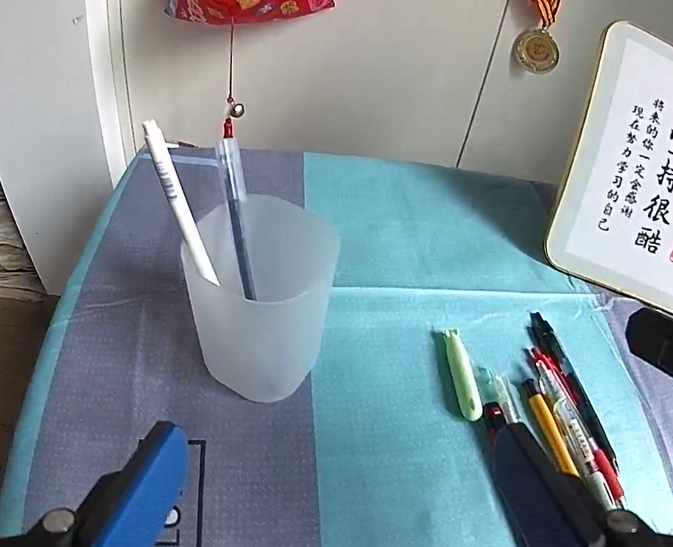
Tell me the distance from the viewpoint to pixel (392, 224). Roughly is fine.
Approx. 39 cm
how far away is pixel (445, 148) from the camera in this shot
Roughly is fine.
Approx. 68 cm
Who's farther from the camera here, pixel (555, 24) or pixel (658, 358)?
Pixel (555, 24)
